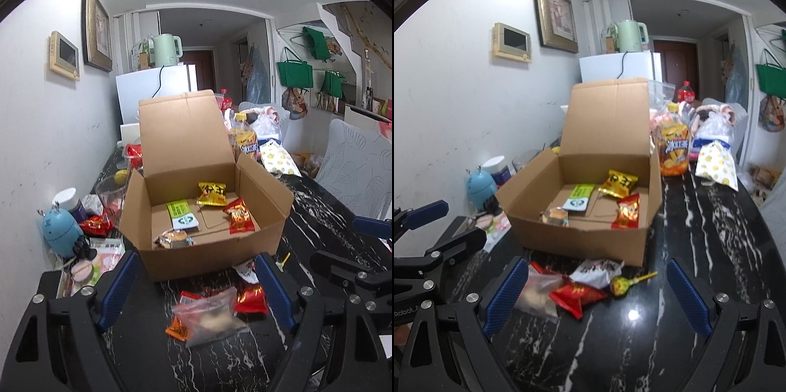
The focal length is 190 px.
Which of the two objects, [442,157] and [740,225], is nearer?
[740,225]

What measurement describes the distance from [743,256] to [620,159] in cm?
34.5

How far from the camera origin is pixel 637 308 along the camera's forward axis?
0.718 ft

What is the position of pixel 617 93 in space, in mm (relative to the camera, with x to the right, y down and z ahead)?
(73, -283, 453)

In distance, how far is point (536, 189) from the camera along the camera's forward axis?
1.294ft

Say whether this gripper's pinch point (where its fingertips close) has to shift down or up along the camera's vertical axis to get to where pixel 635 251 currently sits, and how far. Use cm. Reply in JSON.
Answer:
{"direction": "down", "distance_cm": 3.7}

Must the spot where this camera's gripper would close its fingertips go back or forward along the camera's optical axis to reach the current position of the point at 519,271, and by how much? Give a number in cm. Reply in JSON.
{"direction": "back", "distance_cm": 2.8}

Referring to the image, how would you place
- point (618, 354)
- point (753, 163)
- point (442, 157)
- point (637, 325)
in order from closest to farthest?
point (618, 354) < point (637, 325) < point (442, 157) < point (753, 163)

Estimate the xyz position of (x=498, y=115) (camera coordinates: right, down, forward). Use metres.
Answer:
(-0.317, -0.282, 0.544)

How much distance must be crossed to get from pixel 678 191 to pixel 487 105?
0.627 metres

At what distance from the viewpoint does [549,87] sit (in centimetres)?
83.8

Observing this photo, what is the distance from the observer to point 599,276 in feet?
0.740

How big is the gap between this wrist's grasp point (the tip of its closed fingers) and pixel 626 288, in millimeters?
142

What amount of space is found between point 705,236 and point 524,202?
0.361m

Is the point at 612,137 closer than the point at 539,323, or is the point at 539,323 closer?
the point at 539,323

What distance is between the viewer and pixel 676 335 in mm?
172

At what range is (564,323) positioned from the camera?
21.5 cm

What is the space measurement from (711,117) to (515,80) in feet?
2.481

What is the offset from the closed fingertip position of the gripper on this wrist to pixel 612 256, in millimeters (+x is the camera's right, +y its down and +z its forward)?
(29, 51, 149)

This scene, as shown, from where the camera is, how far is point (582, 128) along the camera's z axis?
1.527ft

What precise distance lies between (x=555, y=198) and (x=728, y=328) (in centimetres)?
45.4

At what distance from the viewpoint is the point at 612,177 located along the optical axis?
1.401ft

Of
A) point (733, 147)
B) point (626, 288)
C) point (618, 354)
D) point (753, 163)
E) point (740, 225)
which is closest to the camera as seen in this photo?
point (618, 354)

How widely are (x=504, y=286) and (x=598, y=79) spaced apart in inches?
48.21

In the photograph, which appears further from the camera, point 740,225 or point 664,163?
point 664,163

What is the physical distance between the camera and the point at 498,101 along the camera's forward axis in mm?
532

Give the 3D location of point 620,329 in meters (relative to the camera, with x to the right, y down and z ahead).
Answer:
(0.039, 0.176, 0.196)
